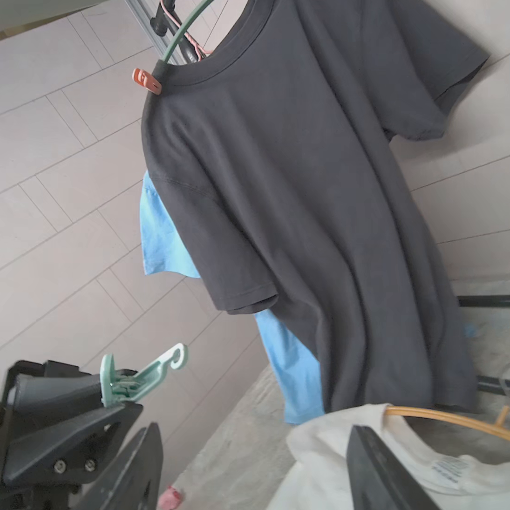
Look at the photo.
What's the remaining forward stroke to the mint green clothespin @ (122, 388)? Tell me briefly.

It's 8.0 centimeters.

In this wrist-cam shot, is the mint green clothespin @ (122, 388) on the left or the right side of the fingers? Tell me briefly.

From what I can see, left.

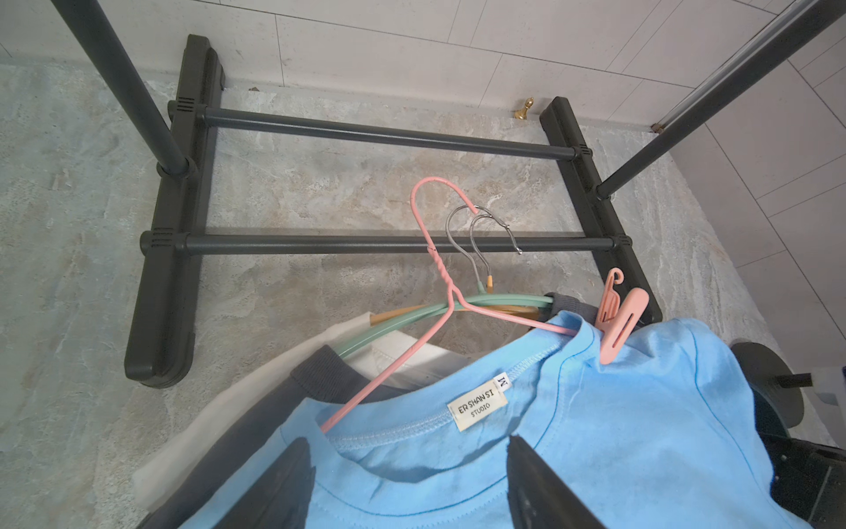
What's the remaining forward stroke to the coral clothespin @ (618, 318)? Tell me briefly.

It's 11.9 centimeters.

In this wrist-cam shot, is the t-shirt @ (641, 428) on the left or the right side of the fingers? Tell me briefly.

From what I can see, right.

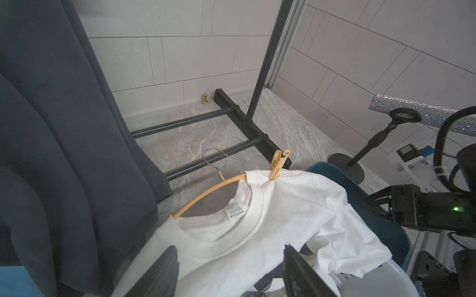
What's the remaining forward stroke to the white t-shirt @ (296, 207)? Tell me briefly.

It's 15.1 centimeters.

In this wrist-cam shot, is the white t-shirt @ (296, 207) on the left or the right side of the fingers? Tell me briefly.

From what I can see, right.

